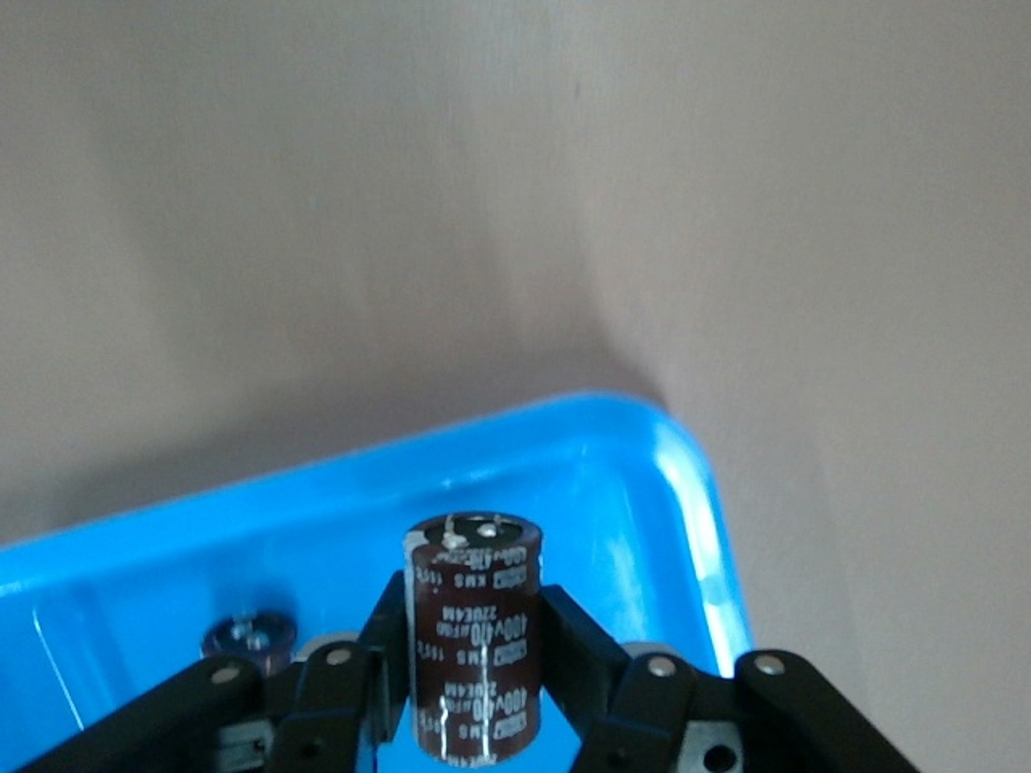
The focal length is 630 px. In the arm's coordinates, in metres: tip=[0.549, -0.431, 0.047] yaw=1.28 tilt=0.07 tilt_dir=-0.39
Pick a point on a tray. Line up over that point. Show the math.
Tray: pixel (679, 467)
Going straight down, the gripper lands at: (481, 629)
Gap right in the picture ≈ 0.055 m
Gap up in the picture ≈ 0.038 m
Picture right, in the arm's axes = (cos(yaw), sin(yaw)) = (cos(1.28), sin(1.28)) = (0.287, 0.958)
Picture up, in the arm's axes = (-sin(yaw), cos(yaw)) = (-0.958, 0.287)
Move = gap right × picture right + gap up × picture up = 0.055 × (0.287, 0.958) + 0.038 × (-0.958, 0.287) = (-0.021, 0.064) m
Goal = tip + move = (0.549, -0.431) + (-0.021, 0.064) = (0.528, -0.367) m
Distance to move = √((-0.021)² + 0.064²) = 0.067 m
Lined up to begin with (within 0.02 m)? 0.067 ≥ 0.02, so no
